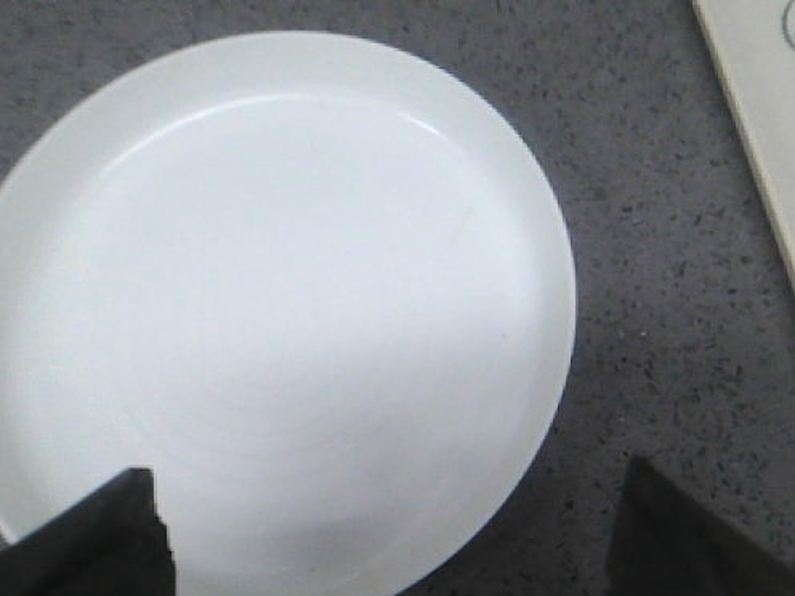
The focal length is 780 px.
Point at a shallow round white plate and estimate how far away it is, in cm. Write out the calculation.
Location: (262, 321)
Edge pixels: (4, 182), (525, 473)
Size in the image = sqrt((525 - 4)^2 + (473 - 182)^2) = 597 px
Actual size ≈ 17.8 cm
Depth = focal length * actual size / size in the image = 780 * 17.8 / 597 = 23.3 cm
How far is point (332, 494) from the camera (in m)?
0.226
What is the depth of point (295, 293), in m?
0.246
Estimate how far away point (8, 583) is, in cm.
7.6
